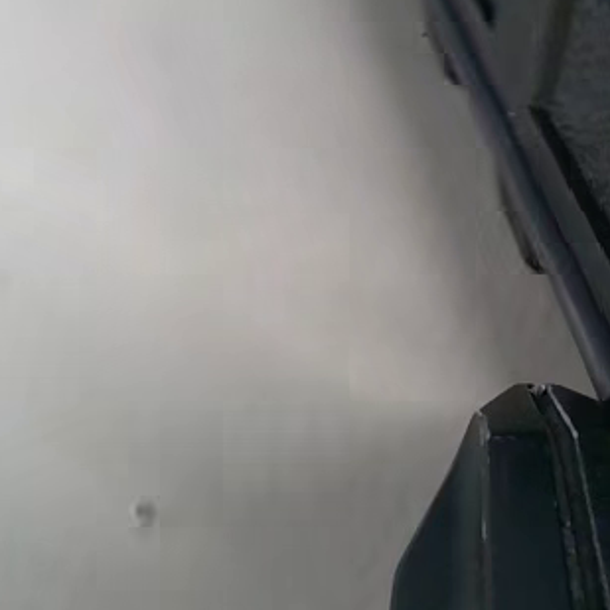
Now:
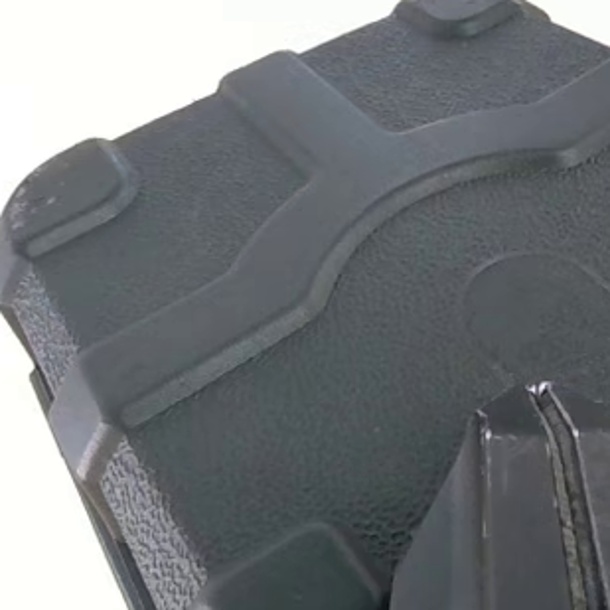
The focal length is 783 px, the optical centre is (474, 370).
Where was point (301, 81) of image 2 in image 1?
out of view
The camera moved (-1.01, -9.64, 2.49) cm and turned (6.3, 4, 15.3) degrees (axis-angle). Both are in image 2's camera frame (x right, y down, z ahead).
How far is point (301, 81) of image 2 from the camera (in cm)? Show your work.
Match in image 1: out of view, so can't triangulate
Depth ~ 17.2 cm
